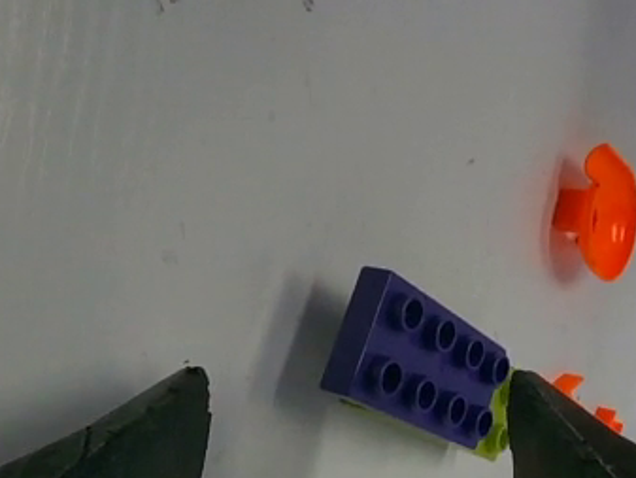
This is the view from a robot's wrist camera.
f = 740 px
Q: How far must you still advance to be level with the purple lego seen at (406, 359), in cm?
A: Close to 2.3 centimeters.
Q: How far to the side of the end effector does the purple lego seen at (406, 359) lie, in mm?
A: Should be 11 millimeters right.
